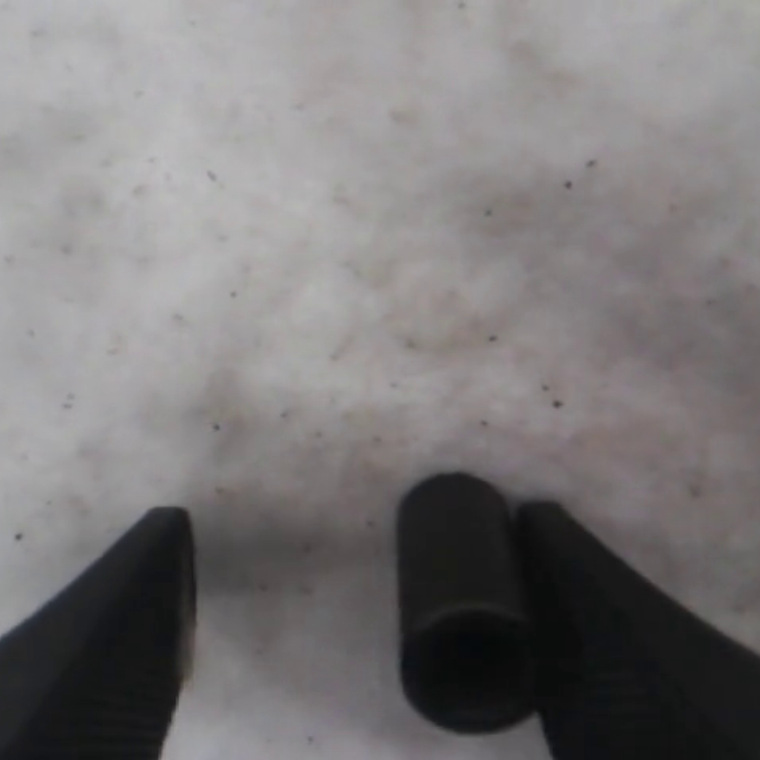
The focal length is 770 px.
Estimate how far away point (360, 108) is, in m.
0.104
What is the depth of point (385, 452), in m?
0.116
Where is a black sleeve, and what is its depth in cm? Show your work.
Position in the image: (464, 615)
Edges: (399, 606), (523, 600)
Size in the image = sqrt((523 - 399)**2 + (606 - 600)**2) = 124 px
Actual size ~ 1.5 cm
Depth = focal length * actual size / size in the image = 770 * 1.5 / 124 = 9.3 cm
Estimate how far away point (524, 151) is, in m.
0.103
